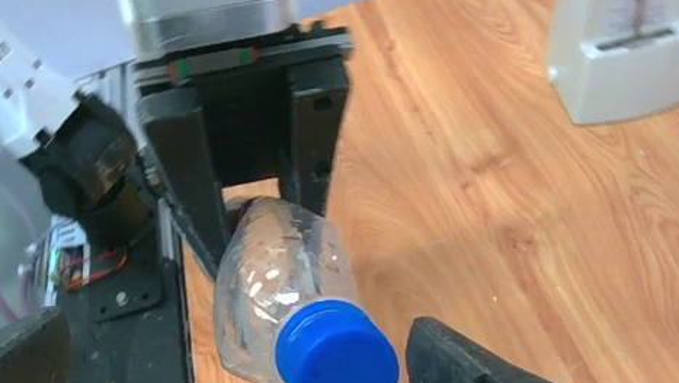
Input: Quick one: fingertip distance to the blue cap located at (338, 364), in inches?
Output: 1.2 in away.
